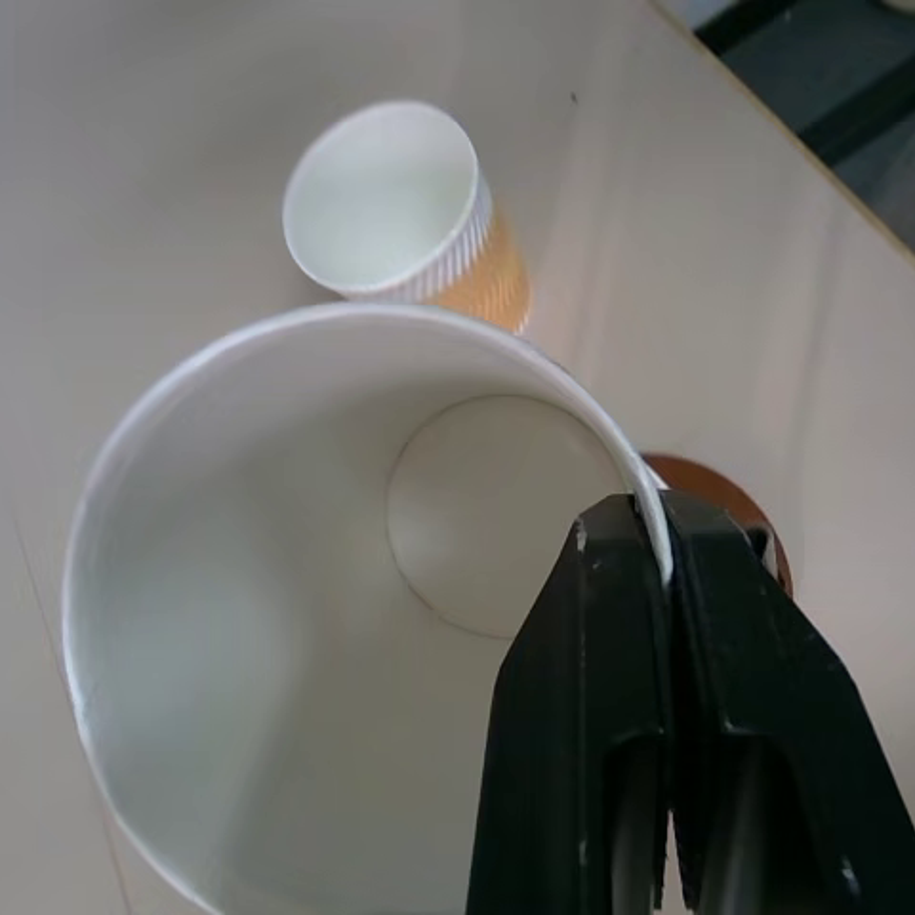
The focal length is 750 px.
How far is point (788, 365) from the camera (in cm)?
28.2
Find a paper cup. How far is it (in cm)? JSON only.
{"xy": [296, 567], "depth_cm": 13.6}
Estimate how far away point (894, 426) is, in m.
0.267
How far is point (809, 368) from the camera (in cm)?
28.0
